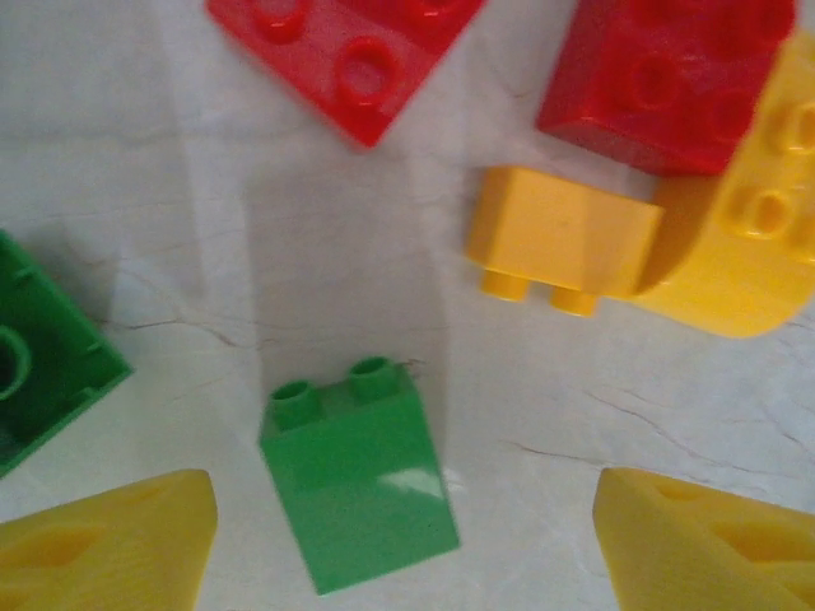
Width across the light green brick at (x=361, y=472), please.
3.1 cm
distance from camera to the light green brick at (x=361, y=472)?
9.6 cm
What's the depth to the dark green brick at (x=40, y=358)?
8.6 cm
